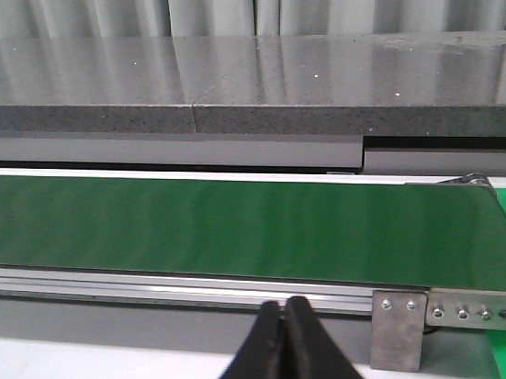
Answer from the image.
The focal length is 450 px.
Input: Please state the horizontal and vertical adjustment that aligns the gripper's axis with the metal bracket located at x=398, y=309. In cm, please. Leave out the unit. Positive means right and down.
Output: [7.1, 9.1]
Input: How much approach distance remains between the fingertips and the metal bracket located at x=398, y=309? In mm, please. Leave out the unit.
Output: 152
